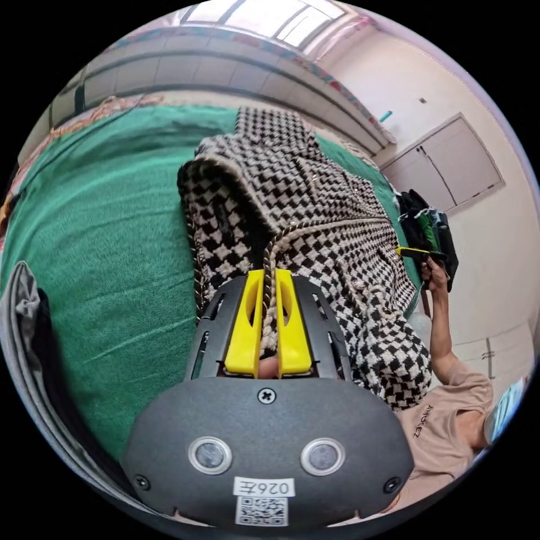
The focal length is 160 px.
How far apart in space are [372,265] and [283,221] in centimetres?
25.4

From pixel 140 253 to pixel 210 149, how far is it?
16.2 cm

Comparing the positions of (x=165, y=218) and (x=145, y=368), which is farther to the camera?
(x=165, y=218)

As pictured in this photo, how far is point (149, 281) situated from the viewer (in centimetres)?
15.3

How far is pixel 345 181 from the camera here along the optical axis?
1.386ft

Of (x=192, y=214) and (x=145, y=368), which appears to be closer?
(x=145, y=368)

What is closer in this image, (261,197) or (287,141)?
(261,197)

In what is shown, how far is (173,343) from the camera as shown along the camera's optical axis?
5.83 inches

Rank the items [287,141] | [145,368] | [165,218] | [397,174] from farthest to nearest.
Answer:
[397,174] → [287,141] → [165,218] → [145,368]

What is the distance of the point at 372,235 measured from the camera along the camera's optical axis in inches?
15.79

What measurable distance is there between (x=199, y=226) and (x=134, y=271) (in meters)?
0.100

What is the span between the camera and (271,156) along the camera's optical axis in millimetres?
259

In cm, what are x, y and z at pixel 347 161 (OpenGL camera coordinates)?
(34.0, 51.4, -56.2)

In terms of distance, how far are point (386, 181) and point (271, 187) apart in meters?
1.229

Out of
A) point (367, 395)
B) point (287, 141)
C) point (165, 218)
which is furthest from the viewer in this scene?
point (287, 141)

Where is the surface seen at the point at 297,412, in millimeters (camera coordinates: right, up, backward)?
(9, -47, -42)

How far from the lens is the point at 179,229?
0.608ft

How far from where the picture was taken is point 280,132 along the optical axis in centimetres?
31.5

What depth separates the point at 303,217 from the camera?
0.909 feet

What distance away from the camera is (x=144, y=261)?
0.155 m

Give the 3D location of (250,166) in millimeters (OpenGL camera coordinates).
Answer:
(-36, 176, -221)

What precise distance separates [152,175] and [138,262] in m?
0.152

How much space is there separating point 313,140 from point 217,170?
0.380 metres
